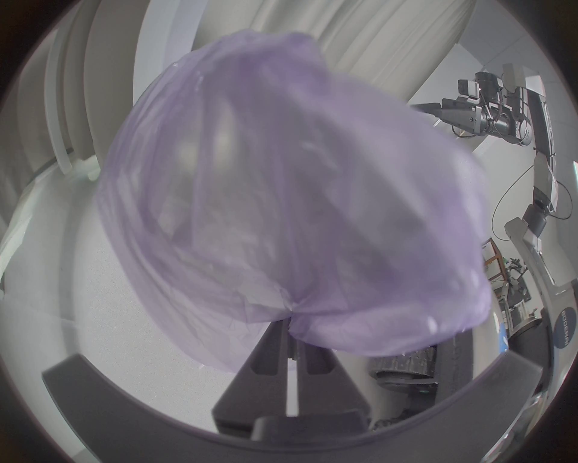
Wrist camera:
What depth does the camera see point [176, 358] at, in centimetres?
Answer: 14.0 cm
Please compute the straight-line distance between point [176, 358] and point [162, 346]. (in centimetres)
Answer: 2.3 cm
the depth at point [162, 346], in centimetres?
Answer: 13.8 cm
